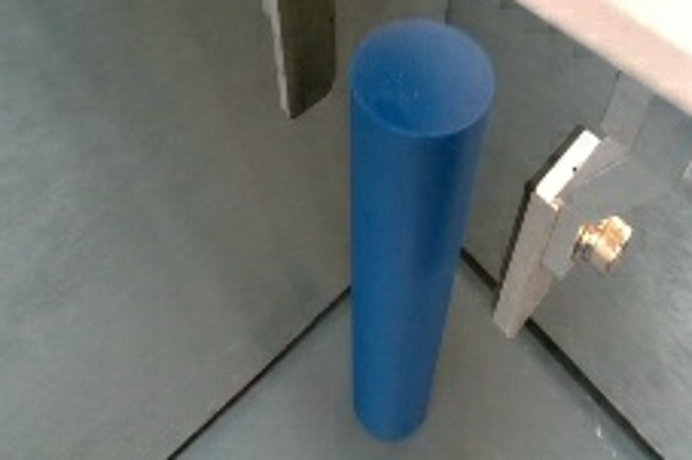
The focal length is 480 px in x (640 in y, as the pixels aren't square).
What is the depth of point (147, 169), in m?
0.215
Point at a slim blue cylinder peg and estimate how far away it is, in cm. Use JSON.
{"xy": [422, 92], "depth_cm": 12.9}
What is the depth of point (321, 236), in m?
0.262
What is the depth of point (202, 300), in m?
0.231
